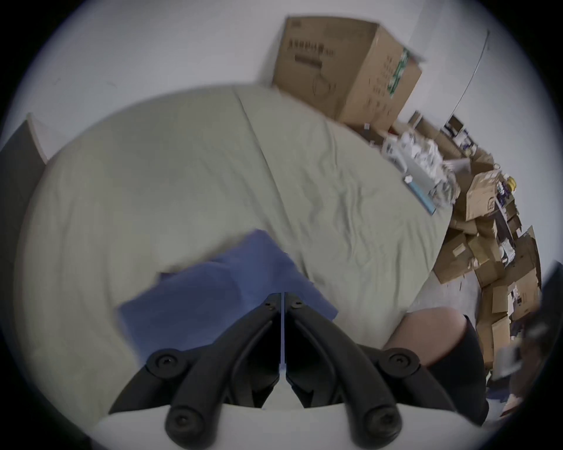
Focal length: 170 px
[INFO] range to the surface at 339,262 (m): 0.245
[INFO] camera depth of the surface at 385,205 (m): 0.357
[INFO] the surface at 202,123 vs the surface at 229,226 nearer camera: surface at 229,226
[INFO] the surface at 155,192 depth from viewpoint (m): 0.232
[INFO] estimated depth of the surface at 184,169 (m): 0.270
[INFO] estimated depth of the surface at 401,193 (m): 0.417
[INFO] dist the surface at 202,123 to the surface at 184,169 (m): 0.201
